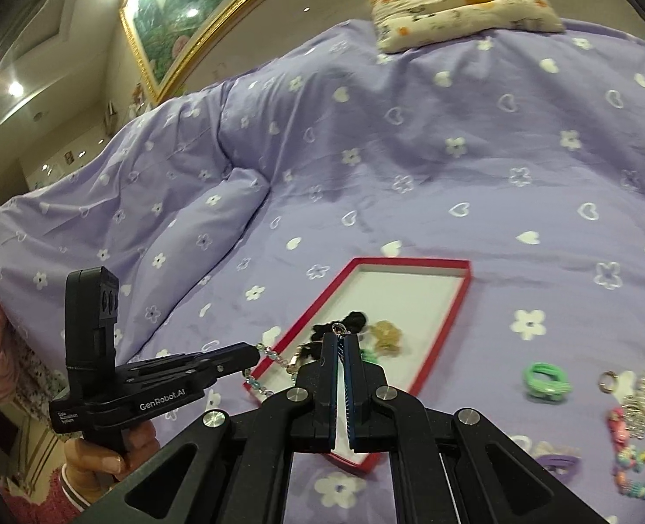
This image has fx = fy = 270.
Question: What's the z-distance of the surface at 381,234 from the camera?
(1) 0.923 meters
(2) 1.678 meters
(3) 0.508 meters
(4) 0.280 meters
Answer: (3) 0.508 meters

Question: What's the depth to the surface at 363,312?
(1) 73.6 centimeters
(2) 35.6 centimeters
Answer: (2) 35.6 centimeters

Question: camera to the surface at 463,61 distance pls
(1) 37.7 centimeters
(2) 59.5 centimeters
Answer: (1) 37.7 centimeters

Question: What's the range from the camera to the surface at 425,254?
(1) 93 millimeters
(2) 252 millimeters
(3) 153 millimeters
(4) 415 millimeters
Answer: (4) 415 millimeters

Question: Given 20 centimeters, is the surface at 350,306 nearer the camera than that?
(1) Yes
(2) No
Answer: (2) No

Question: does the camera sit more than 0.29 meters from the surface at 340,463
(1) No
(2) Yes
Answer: (1) No

